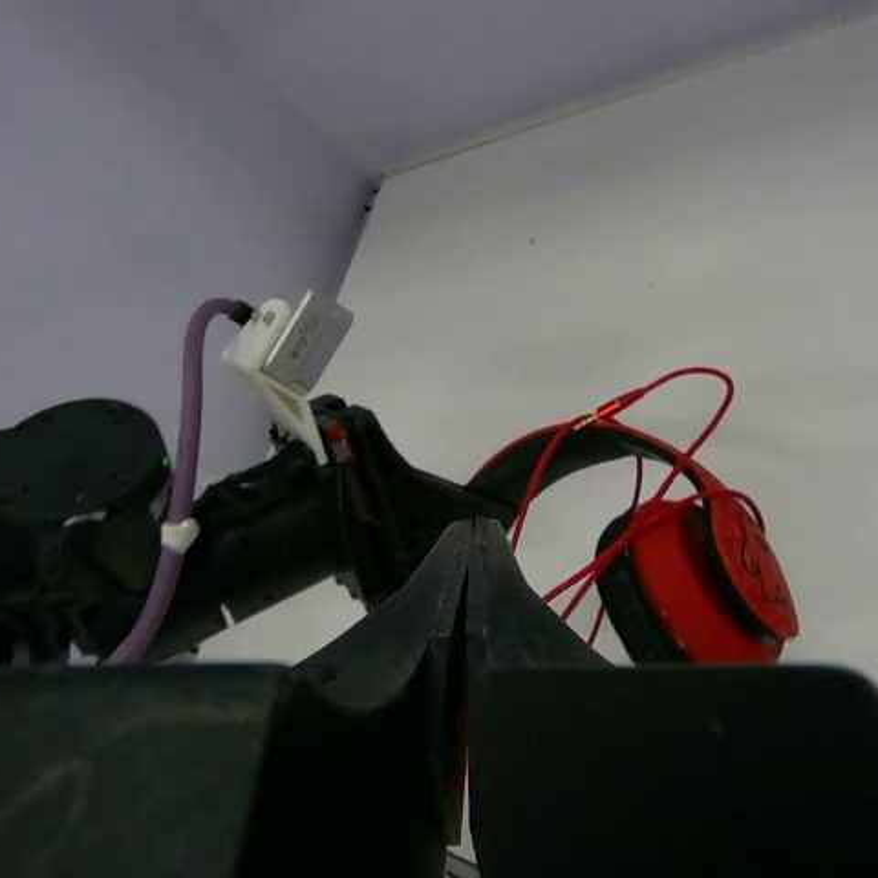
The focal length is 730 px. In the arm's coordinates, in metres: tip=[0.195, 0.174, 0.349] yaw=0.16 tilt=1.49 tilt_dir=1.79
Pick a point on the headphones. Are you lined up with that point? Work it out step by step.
Headphones: at (694, 593)
Spot straight below the gripper: (869, 772)
Offset right in the picture ≈ -0.006 m
Offset up in the picture ≈ 0.035 m
Picture right, in the arm's axes = (cos(yaw), sin(yaw)) = (cos(0.16), sin(0.16)) = (0.987, 0.159)
Picture up, in the arm's axes = (-sin(yaw), cos(yaw)) = (-0.159, 0.987)
Move = offset right * picture right + offset up * picture up = -0.006 * (0.987, 0.159) + 0.035 * (-0.159, 0.987) = (-0.011, 0.034) m
New position = tip + move = (0.195, 0.174) + (-0.011, 0.034) = (0.184, 0.208) m
Distance to move = sqrt((-0.011)^2 + 0.034^2) = 0.036 m
Lined up (within 0.02 m)? 0.036 >= 0.02, so no
